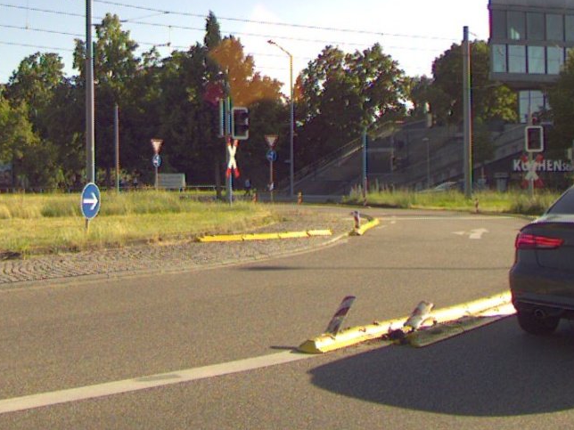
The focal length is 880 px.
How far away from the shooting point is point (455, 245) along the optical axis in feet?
54.5

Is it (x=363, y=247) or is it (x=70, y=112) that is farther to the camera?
(x=70, y=112)

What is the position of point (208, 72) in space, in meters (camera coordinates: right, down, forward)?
(-5.38, -9.33, 59.98)

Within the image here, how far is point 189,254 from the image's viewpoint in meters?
13.1

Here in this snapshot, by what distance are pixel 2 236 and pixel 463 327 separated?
701 cm

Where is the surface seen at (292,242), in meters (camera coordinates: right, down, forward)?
(0.05, 0.47, 15.90)

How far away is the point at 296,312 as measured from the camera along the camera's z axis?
8.83 meters

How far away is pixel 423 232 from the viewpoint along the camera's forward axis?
19.4 meters

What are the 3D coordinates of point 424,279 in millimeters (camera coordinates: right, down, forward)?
(1613, 750, 11520)

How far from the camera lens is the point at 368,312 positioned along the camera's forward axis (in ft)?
29.5

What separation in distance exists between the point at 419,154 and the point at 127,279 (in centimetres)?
7503

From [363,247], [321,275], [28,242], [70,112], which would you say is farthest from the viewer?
[70,112]

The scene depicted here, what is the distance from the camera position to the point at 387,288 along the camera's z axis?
10.6 m

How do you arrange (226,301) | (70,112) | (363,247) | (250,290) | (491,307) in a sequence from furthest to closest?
1. (70,112)
2. (363,247)
3. (250,290)
4. (226,301)
5. (491,307)

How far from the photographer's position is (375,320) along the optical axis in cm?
823

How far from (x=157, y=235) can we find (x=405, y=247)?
421 cm

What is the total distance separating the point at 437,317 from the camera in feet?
27.8

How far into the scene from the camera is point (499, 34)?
83.7 meters

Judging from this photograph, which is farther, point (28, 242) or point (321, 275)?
point (28, 242)

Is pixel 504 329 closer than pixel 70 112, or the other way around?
pixel 504 329

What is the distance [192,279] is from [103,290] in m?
1.51

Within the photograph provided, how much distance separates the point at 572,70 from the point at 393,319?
6500 cm

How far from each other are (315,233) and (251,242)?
2.67 meters
